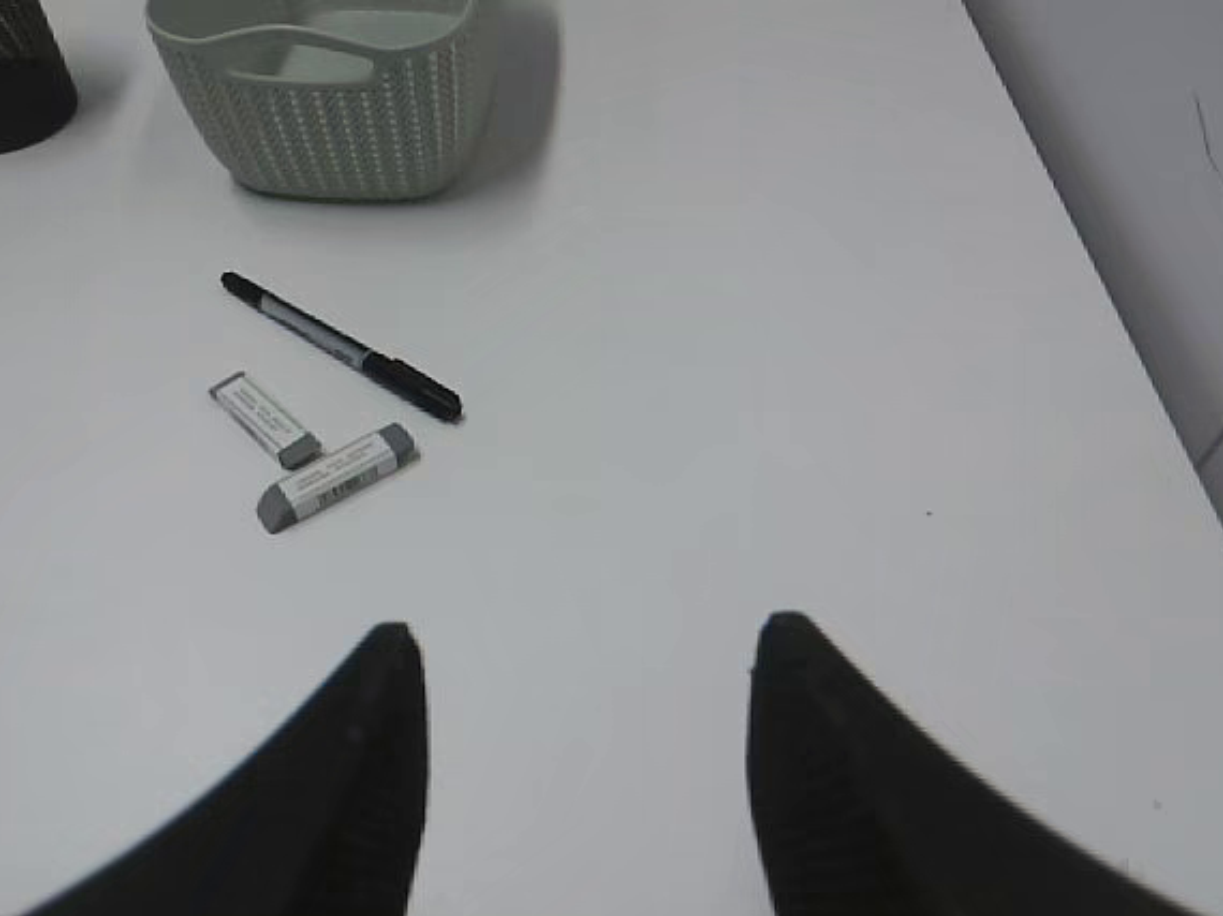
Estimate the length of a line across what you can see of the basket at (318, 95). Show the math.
Physical size: about 13.9 cm
Opposite edges: (183, 101), (490, 101)
Size in the image = 490 - 183 = 307 px
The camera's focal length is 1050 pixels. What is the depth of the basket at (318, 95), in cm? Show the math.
Distance = focal length * physical size / size in the image = 1050 * 13.9 / 307 = 47.5 cm
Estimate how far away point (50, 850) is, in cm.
33.3
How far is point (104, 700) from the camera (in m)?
0.363
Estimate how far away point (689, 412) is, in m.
0.444
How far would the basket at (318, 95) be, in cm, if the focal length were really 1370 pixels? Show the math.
Distance = focal length * physical size / size in the image = 1370 * 13.9 / 307 = 62.0 cm
